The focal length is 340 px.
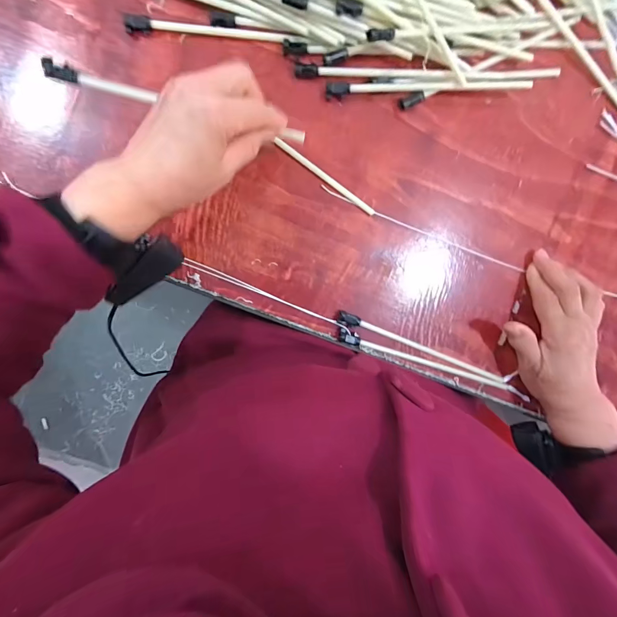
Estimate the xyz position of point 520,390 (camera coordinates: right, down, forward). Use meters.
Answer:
(0.240, 0.093, 0.381)

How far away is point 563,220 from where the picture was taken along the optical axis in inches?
14.39

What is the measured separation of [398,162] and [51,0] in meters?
0.352

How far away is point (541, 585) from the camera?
16.0cm

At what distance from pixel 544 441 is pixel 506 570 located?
0.256 metres

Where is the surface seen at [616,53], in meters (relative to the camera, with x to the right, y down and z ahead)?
(0.312, -0.259, 0.341)

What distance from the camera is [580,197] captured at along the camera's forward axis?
36.3 centimetres

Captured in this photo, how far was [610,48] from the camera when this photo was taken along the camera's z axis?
334 millimetres

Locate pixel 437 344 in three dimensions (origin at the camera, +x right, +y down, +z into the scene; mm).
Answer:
(142, 39, 371)

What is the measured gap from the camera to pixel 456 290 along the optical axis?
0.364 meters

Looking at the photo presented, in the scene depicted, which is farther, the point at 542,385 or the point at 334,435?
the point at 542,385

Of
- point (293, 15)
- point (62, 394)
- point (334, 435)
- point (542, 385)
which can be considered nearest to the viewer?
point (334, 435)

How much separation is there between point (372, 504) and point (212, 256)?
0.264m

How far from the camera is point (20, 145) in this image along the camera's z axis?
1.021 feet

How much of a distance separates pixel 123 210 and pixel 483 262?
0.341 metres

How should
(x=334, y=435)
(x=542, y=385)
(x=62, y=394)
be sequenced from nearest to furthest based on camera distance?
(x=334, y=435)
(x=542, y=385)
(x=62, y=394)

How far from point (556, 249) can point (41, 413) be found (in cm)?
122.9

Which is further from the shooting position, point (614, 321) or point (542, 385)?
point (614, 321)

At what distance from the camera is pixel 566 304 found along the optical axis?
33.7cm

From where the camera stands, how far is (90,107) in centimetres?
31.5

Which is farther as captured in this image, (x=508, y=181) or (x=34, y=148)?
(x=508, y=181)

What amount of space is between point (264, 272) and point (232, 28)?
23.0 centimetres

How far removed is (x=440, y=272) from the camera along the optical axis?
0.363 metres
